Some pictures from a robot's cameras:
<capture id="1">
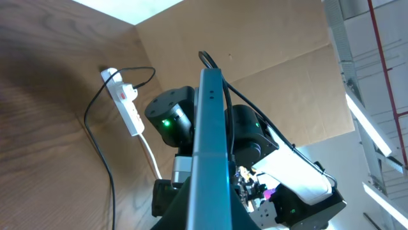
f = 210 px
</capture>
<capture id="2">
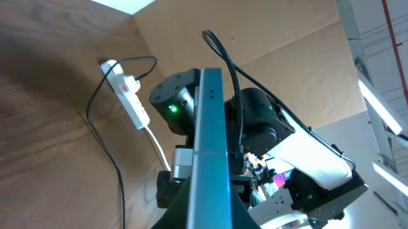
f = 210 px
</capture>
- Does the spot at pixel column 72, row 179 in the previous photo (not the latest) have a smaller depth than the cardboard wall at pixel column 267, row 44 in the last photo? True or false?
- true
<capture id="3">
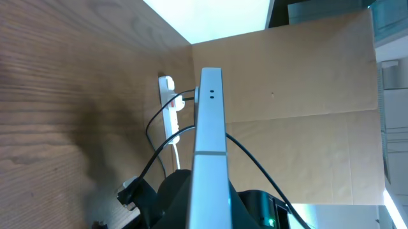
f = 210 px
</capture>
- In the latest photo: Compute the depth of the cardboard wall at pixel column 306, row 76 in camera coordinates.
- 0.900 meters
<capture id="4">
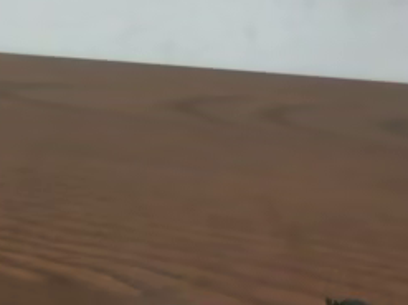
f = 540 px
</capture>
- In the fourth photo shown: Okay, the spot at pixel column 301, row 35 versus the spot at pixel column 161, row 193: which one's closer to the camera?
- the spot at pixel column 161, row 193
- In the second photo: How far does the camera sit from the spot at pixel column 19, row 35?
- 0.368 meters
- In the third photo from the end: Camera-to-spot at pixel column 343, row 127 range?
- 3.602 meters
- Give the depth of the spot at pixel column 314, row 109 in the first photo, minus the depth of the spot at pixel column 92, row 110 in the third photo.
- 0.586 meters
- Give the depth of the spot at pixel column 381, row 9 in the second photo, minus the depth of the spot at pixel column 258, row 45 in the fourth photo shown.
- 1.992 meters
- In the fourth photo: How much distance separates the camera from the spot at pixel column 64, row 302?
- 0.310 meters
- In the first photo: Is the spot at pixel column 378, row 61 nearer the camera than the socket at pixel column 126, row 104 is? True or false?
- false
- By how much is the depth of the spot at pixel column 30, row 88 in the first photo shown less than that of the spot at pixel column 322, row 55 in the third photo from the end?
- 0.487 meters
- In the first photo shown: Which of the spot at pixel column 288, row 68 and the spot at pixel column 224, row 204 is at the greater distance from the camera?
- the spot at pixel column 288, row 68
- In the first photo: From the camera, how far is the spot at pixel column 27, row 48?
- 0.387 meters
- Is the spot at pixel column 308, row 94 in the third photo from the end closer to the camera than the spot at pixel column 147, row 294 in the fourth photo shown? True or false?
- false
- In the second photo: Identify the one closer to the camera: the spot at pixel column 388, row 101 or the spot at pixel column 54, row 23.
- the spot at pixel column 54, row 23
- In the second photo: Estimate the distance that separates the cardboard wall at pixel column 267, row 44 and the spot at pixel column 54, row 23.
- 0.734 meters
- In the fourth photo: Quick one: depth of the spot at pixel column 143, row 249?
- 0.357 meters
